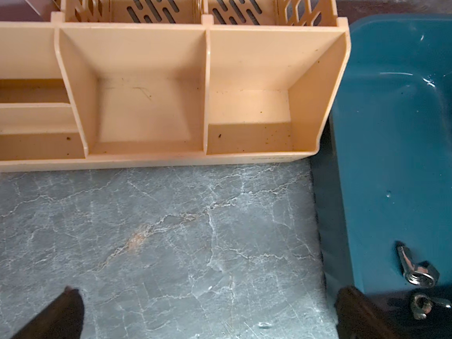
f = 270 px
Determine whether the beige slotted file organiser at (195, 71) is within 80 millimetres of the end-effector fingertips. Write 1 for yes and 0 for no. 0
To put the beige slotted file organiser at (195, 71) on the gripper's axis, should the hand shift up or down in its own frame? up
